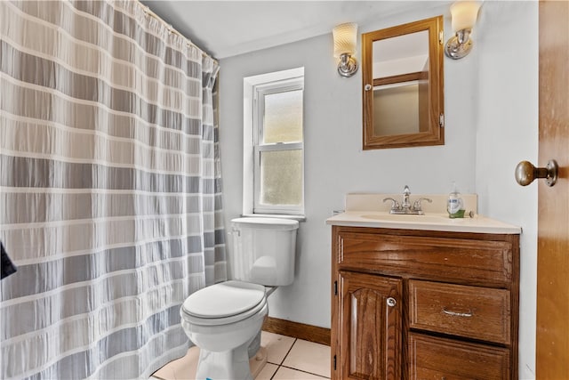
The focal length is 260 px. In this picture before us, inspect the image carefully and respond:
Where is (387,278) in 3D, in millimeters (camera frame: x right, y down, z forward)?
(420, 360, 1046)

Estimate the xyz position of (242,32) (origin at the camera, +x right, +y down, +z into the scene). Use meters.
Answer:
(-0.28, -1.05, 1.71)

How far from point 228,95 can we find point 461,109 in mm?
1539

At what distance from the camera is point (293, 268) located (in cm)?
167

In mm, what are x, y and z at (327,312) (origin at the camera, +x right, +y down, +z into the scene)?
(283, 805, 1679)

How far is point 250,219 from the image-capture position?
171cm

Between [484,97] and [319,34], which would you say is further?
[319,34]

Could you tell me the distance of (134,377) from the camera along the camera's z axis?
1.27 m

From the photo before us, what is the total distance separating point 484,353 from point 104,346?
5.15ft

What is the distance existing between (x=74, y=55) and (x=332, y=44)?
1391 millimetres

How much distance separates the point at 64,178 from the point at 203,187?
82 cm

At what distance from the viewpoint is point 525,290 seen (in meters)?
0.83

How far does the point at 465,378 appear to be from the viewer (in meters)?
0.92

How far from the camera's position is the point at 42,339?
0.97 m

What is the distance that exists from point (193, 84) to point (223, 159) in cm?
56

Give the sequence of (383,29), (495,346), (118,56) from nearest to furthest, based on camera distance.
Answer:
(495,346)
(118,56)
(383,29)

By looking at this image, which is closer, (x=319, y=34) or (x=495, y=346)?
(x=495, y=346)

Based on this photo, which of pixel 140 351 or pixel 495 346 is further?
pixel 140 351

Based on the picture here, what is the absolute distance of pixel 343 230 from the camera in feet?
3.66

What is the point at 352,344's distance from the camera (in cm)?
110

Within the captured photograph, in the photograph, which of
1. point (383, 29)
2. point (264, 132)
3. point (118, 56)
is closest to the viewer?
point (118, 56)

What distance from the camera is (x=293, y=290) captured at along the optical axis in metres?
1.76

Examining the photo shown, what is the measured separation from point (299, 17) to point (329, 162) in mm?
903
